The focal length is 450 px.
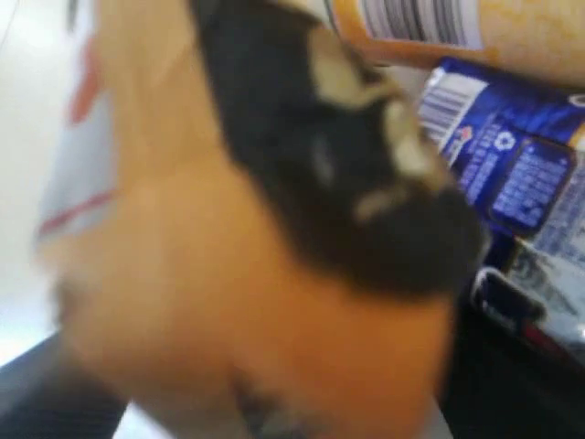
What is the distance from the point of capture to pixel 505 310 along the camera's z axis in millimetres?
91

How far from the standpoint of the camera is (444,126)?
103mm

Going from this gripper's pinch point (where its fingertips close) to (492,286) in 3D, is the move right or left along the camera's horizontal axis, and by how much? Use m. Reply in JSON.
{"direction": "right", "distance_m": 0.041}

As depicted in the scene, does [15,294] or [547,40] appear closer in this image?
[547,40]

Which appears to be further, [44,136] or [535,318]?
[44,136]

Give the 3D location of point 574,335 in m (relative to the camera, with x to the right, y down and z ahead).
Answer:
(0.051, 0.024, 0.081)

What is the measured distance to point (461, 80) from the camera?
10.6cm

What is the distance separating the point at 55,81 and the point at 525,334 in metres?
0.472

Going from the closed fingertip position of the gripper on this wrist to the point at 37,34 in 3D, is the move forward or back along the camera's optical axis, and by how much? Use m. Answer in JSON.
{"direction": "forward", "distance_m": 0.404}

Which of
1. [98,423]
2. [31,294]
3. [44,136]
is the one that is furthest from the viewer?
[44,136]

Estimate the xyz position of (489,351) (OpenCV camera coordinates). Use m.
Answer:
(0.040, 0.030, 0.090)

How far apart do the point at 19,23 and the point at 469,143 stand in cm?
67.3

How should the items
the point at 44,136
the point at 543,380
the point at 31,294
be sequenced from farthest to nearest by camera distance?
the point at 44,136, the point at 31,294, the point at 543,380

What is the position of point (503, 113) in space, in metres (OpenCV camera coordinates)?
(0.045, -0.018, 0.095)

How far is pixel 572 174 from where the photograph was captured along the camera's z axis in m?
0.083

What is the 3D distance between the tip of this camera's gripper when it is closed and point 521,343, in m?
0.056

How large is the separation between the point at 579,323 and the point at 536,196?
0.024 metres

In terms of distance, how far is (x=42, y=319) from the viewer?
0.336 meters

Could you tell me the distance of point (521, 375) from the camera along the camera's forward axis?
0.261 ft

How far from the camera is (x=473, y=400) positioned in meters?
0.097

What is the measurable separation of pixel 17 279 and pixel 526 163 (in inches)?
16.54

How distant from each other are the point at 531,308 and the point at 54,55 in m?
0.504

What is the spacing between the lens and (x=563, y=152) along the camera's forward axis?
0.279 ft

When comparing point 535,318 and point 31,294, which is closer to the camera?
point 535,318

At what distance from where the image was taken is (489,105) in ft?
0.322

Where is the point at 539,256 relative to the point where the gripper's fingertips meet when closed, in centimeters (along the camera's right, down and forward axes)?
(4.7, -2.1, -3.6)

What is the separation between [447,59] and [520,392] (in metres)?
0.075
